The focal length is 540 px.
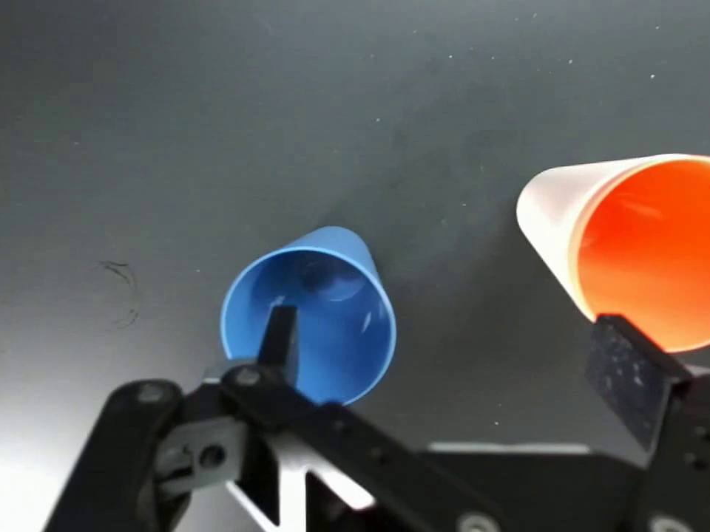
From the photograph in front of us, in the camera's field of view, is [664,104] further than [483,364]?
No

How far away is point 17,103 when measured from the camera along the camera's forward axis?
1.328 ft

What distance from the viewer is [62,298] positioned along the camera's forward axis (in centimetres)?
44.2

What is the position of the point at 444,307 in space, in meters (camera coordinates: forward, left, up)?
(0.427, -0.070, -0.032)

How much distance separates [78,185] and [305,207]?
178mm

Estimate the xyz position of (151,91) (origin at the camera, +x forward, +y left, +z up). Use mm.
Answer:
(398, 150, 129)

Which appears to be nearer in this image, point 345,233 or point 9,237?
point 345,233

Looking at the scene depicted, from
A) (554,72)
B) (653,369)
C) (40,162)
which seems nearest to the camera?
(653,369)

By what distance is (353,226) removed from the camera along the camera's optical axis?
1.362 ft

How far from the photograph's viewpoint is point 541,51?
37.8cm

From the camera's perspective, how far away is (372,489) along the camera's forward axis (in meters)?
0.078

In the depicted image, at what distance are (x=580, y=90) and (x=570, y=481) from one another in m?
0.354

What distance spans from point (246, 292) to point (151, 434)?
0.675 feet

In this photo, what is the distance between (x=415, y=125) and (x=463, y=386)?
21.1 cm

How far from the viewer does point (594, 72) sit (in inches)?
14.93

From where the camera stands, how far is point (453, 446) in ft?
1.500

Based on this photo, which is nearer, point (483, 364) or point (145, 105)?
point (145, 105)

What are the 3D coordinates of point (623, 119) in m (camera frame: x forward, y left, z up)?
(0.386, -0.189, 0.103)

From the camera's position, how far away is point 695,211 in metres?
0.287

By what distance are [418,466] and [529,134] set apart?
353 millimetres

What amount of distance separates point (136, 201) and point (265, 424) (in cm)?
36.4

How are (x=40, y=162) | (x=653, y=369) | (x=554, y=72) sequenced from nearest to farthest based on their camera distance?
(x=653, y=369) → (x=554, y=72) → (x=40, y=162)

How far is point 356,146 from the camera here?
40.0 cm
